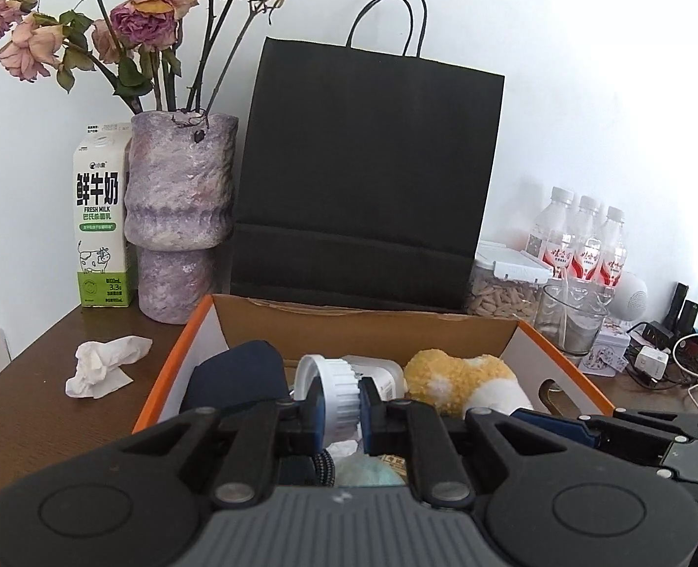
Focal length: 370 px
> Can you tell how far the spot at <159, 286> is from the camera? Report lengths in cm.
38.3 centimetres or so.
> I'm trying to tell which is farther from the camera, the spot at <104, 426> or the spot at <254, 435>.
The spot at <104, 426>.
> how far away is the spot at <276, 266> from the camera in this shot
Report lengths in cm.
Somewhere near 38.1 centimetres.
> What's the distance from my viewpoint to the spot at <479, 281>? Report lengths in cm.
It's 39.8 centimetres away.
